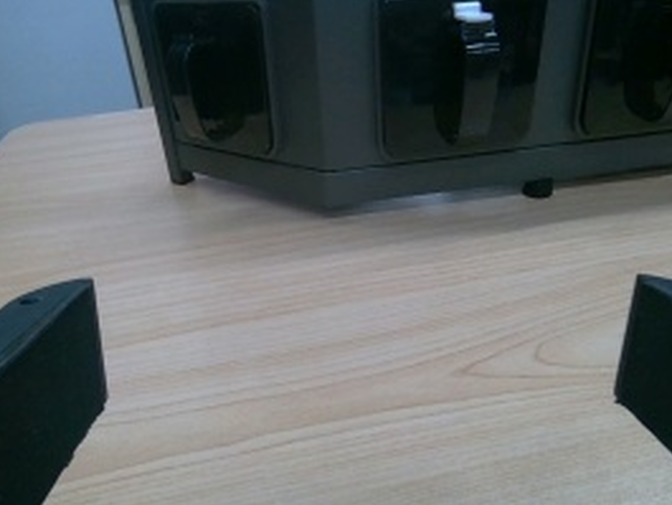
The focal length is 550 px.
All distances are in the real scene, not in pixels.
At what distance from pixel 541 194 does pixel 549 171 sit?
0.58 inches

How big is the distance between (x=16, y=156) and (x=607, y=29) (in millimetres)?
462

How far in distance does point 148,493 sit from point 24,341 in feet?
0.385

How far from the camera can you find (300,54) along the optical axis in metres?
0.281

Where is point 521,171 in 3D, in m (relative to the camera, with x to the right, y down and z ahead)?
(0.109, -0.048, 0.333)

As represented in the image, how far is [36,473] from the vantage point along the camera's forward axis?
0.233 feet

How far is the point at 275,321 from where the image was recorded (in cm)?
24.4

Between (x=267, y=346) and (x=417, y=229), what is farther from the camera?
(x=417, y=229)

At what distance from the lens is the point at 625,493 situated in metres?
0.161

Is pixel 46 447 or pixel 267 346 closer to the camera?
pixel 46 447

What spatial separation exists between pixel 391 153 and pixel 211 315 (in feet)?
0.439

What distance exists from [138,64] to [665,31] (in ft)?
4.277

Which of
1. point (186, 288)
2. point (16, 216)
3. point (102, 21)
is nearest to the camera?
point (186, 288)

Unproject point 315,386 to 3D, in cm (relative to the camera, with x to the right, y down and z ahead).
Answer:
(-0.8, 5.0, 20.5)

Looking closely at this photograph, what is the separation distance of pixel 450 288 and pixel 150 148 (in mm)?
318

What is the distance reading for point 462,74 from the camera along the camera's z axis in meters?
0.269

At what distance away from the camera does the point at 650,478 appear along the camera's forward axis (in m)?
0.166

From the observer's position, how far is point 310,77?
283 millimetres

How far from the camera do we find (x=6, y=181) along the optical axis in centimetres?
41.9

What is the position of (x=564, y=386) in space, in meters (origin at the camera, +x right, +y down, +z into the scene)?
(0.081, 0.048, 0.200)

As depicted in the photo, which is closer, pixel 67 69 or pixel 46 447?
pixel 46 447

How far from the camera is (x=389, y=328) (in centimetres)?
23.5

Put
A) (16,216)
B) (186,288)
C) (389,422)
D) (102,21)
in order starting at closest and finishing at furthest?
(389,422)
(186,288)
(16,216)
(102,21)
